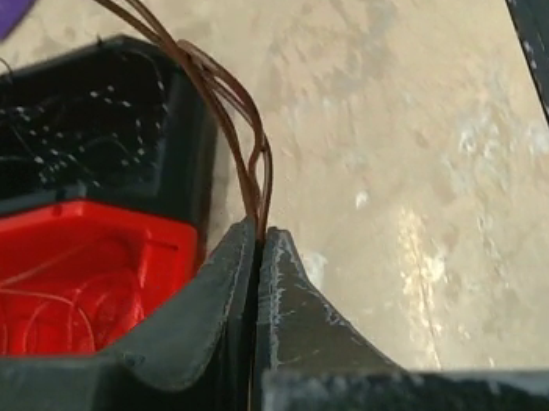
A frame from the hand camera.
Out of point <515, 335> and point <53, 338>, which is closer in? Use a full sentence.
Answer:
Comparing how far point <515, 335> and point <53, 338> are from the camera, the nearer is point <515, 335>.
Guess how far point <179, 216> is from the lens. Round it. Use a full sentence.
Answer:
Measured from the camera, point <179, 216> is 36cm away.
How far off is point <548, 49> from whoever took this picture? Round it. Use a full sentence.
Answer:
The z-distance from the camera to point <548, 49> is 33cm.
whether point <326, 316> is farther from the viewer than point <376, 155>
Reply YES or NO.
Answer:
NO
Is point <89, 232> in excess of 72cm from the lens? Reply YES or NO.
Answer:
NO
